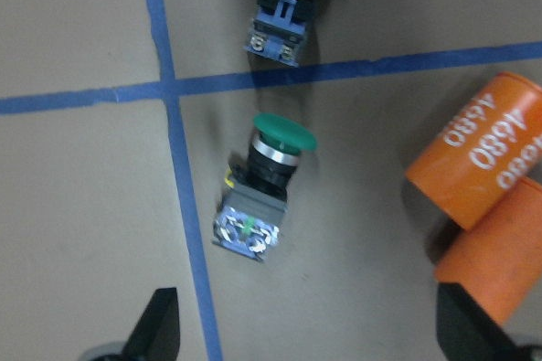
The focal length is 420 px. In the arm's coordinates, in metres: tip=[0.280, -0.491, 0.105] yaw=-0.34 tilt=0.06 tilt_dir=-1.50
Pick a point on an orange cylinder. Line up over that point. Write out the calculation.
Orange cylinder: pixel (509, 125)
Where the gripper would land: (287, 204)
Gap right in the picture ≈ 0.118 m
Gap up in the picture ≈ 0.052 m
Picture right, in the arm's axes = (cos(yaw), sin(yaw)) = (cos(-0.34), sin(-0.34)) = (0.943, -0.333)
Picture up, in the arm's axes = (-sin(yaw), cos(yaw)) = (0.333, 0.943)
Move = gap right × picture right + gap up × picture up = 0.118 × (0.943, -0.333) + 0.052 × (0.333, 0.943) = (0.129, 0.010) m
Target = tip + move = (0.280, -0.491) + (0.129, 0.010) = (0.409, -0.481) m
Distance to move = √(0.129² + 0.010²) = 0.129 m
Lined up to begin with (within 0.02 m)? 0.129 ≥ 0.02, so no
